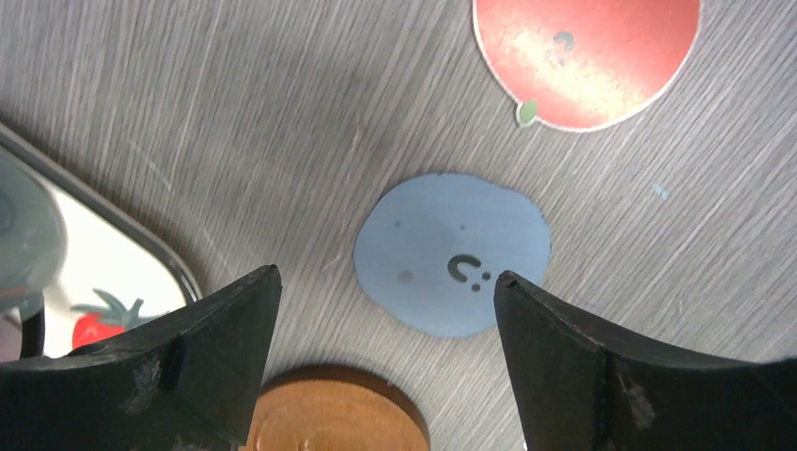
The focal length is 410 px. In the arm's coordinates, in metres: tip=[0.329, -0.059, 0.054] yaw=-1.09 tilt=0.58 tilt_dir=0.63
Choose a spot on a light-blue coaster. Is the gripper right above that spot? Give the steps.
Light-blue coaster: pixel (455, 229)
Spot straight below the gripper: (395, 242)
Error right in the picture ~ 0.027 m
Error up in the picture ~ 0.007 m
Picture right, in the arm's axes = (cos(yaw), sin(yaw)) = (cos(-1.09), sin(-1.09)) = (0.462, -0.887)
Picture up, in the arm's axes = (-sin(yaw), cos(yaw)) = (0.887, 0.462)
Move = error right * picture right + error up * picture up = 0.027 * (0.462, -0.887) + 0.007 * (0.887, 0.462) = (0.019, -0.021) m
Target = tip + move = (0.329, -0.059) + (0.019, -0.021) = (0.348, -0.080) m
Length of the move = sqrt(0.019**2 + (-0.021)**2) = 0.028 m
Lined up (within 0.02 m)? 0.028 >= 0.02, so no
